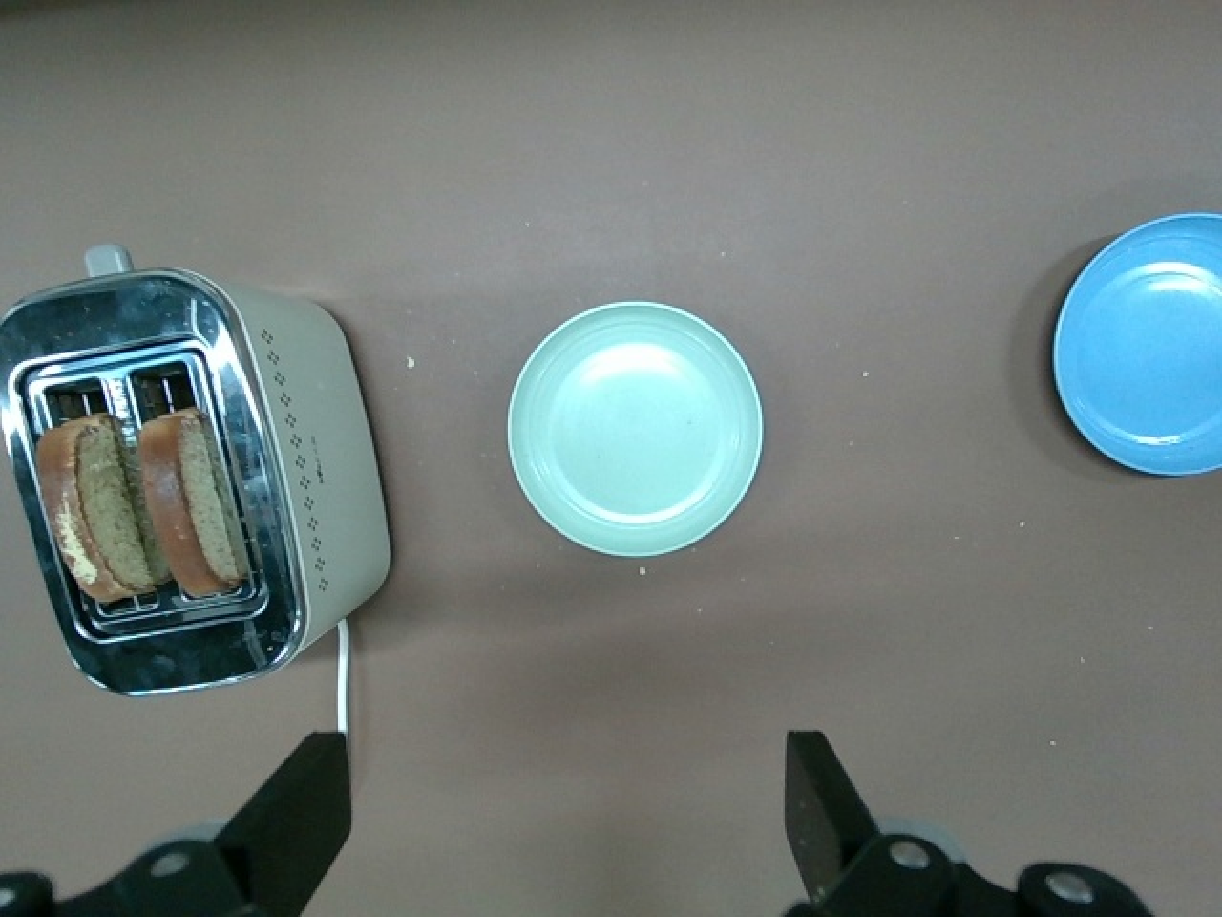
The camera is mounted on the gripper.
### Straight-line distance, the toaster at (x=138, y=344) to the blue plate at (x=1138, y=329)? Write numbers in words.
Six hundred ninety-eight millimetres

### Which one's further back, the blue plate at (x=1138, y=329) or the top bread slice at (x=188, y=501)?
The blue plate

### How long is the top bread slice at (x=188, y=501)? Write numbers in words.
One hundred two millimetres

